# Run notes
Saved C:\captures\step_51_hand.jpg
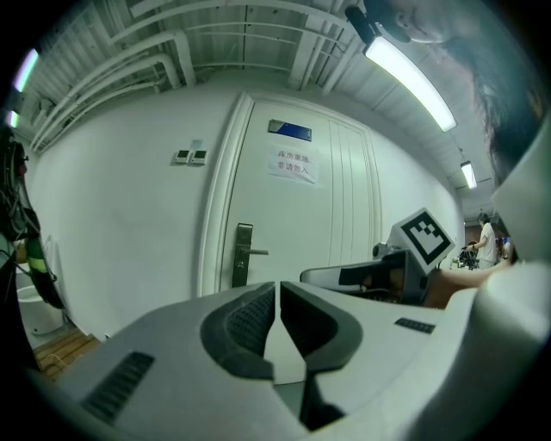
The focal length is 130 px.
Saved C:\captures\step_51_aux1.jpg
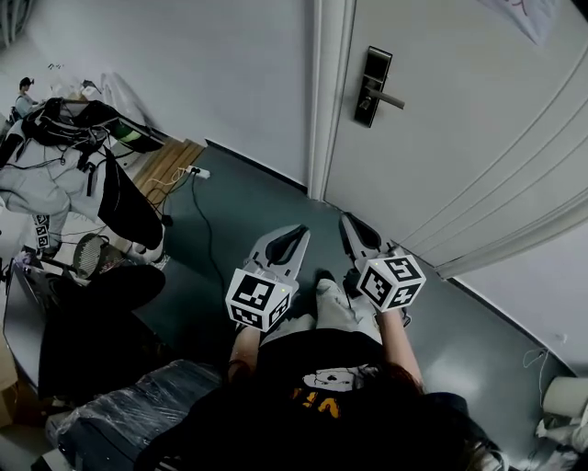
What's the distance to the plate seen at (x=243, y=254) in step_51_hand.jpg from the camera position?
roughly 60.7 cm
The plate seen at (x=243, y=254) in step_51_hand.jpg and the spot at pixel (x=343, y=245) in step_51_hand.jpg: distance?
roughly 56.3 cm
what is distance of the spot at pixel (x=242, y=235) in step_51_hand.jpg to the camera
roughly 61.6 cm
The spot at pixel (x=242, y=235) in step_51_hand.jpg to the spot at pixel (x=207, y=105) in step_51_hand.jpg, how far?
roughly 89.6 cm
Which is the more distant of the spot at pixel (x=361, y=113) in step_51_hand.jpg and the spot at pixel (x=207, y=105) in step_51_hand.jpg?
the spot at pixel (x=361, y=113) in step_51_hand.jpg
